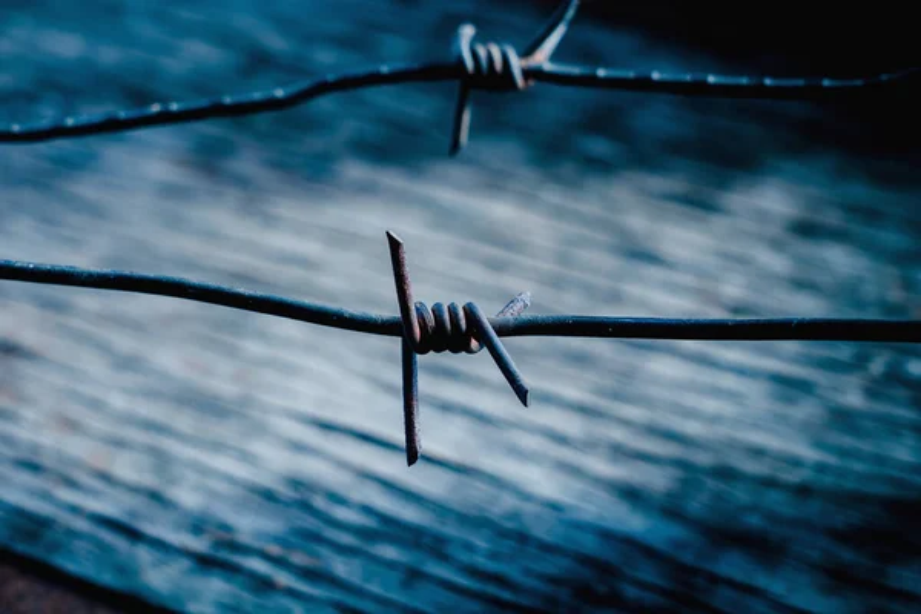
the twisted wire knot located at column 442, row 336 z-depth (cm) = 10.9
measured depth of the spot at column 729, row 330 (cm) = 10.6
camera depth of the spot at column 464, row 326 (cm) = 10.9
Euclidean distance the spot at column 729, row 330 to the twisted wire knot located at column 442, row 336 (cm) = 3.9
